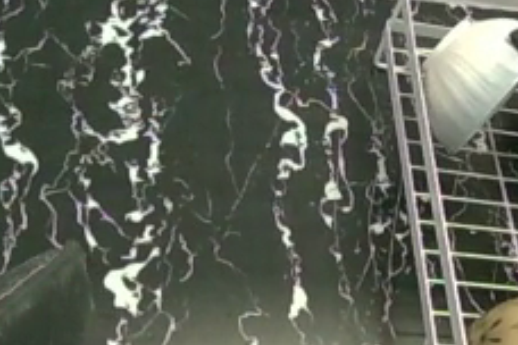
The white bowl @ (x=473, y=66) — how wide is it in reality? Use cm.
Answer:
6.8 cm
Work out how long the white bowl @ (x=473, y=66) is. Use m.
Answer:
0.099 m
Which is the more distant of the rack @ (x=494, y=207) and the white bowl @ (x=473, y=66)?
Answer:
The rack
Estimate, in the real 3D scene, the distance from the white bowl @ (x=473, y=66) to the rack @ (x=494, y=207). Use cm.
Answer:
15.5 cm
